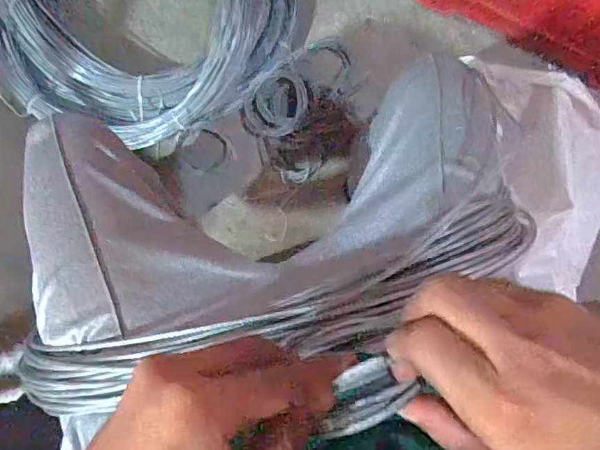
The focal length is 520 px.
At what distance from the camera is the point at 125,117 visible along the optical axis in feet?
3.177

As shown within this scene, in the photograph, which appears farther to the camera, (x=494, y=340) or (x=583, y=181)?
(x=583, y=181)

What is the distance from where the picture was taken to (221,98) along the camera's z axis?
961mm

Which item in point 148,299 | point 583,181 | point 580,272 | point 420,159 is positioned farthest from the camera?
point 580,272

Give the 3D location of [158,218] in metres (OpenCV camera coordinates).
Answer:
(-0.129, -0.006, 0.468)

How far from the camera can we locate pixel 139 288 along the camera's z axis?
0.423 m

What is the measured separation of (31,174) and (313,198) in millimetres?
644

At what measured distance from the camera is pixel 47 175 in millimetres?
486

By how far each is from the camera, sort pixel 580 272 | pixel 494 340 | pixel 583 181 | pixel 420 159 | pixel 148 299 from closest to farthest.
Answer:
pixel 494 340
pixel 148 299
pixel 420 159
pixel 583 181
pixel 580 272

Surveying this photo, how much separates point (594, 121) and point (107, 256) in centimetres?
84.1

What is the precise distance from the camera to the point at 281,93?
1006 mm

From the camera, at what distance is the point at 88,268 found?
1.398 feet

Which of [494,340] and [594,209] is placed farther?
[594,209]

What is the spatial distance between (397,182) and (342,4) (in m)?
0.695

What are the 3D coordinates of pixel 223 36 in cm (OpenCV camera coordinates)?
(-13.6, -33.2, 91.1)

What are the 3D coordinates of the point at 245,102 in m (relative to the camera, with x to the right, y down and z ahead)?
(-0.104, -0.234, 0.987)

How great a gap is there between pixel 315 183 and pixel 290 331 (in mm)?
725

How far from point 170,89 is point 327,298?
726mm

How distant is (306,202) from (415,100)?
1.840ft

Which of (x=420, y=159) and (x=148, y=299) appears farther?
(x=420, y=159)

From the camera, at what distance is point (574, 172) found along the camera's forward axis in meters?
0.888

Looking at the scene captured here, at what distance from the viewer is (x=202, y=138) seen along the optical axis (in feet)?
3.272

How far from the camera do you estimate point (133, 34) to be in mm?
1006
